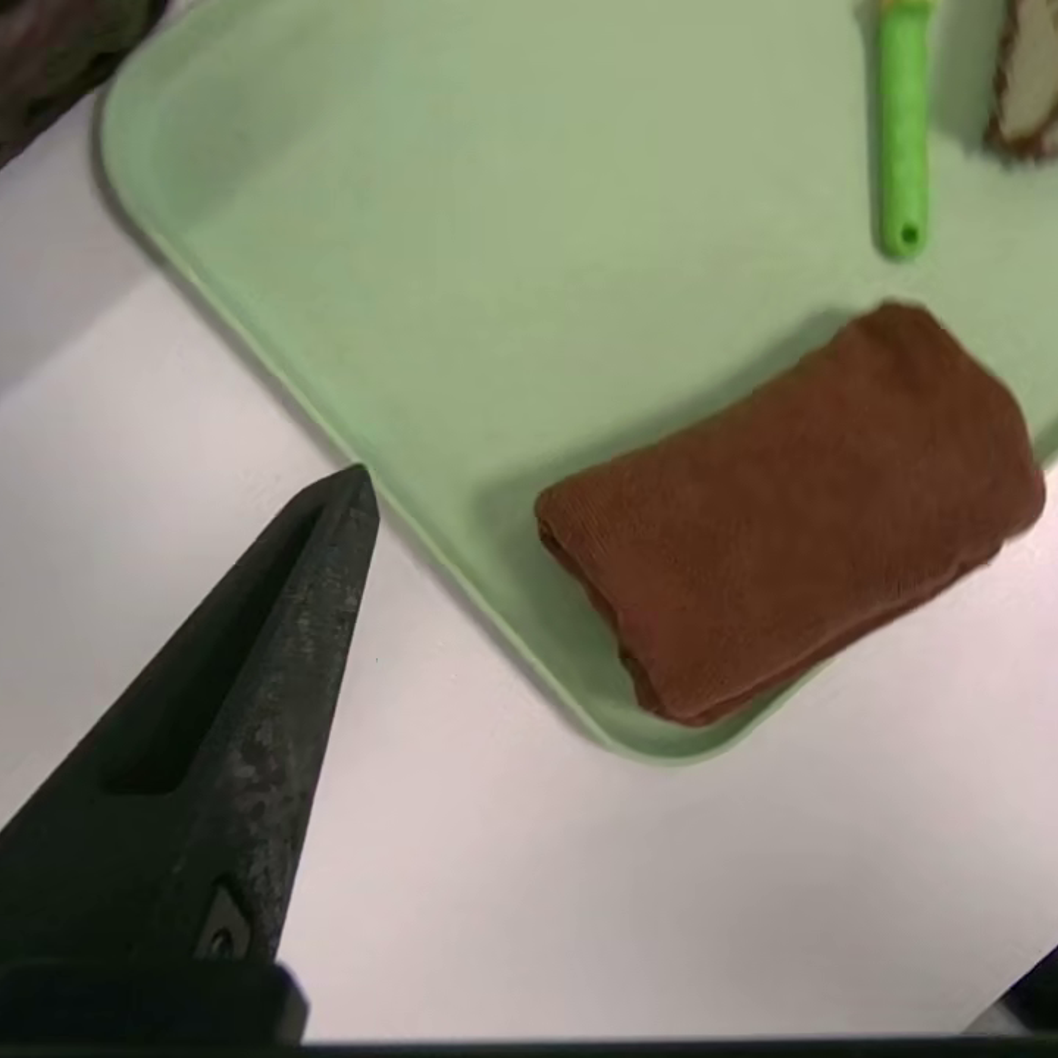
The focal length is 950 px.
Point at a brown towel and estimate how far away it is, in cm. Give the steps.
Location: (772, 531)
Opposite edges: (607, 619), (1008, 392)
Apparent span = √((1008 - 607)² + (619 - 392)²) = 461 px
Real span ≈ 12.8 cm
Depth = focal length × real span / apparent span = 950 × 12.8 / 461 = 26.4 cm
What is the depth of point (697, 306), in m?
0.30
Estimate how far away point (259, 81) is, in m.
0.28
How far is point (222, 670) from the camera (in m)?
0.09
